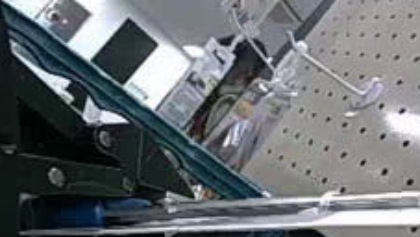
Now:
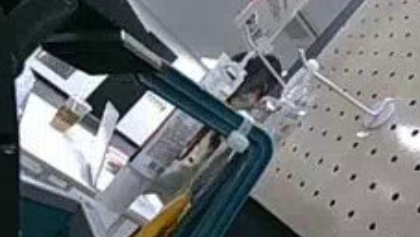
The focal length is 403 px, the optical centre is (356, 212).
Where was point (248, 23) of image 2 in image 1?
[235, 7]
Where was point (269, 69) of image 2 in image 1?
[257, 52]
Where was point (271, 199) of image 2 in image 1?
[264, 179]
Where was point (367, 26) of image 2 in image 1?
[352, 9]
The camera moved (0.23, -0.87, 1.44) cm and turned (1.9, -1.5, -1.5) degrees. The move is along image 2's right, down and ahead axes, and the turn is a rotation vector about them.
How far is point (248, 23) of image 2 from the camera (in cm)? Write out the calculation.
In image 1: (235, 7)
Lens distortion: small
With the camera's turn undone = (235, 7) rotated by (-1.9, 1.5, 1.5) degrees = (253, 22)
Shift in x = 253 - 248 = 5 px, too small to triangulate
Depth by eye ~ 45.7 cm
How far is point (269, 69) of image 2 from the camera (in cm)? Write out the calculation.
In image 1: (257, 52)
Lens distortion: small
With the camera's turn undone = (257, 52) rotated by (-1.9, 1.5, 1.5) degrees = (273, 66)
Shift in x = 273 - 269 = 4 px, too small to triangulate
Depth by eye ~ 49.2 cm
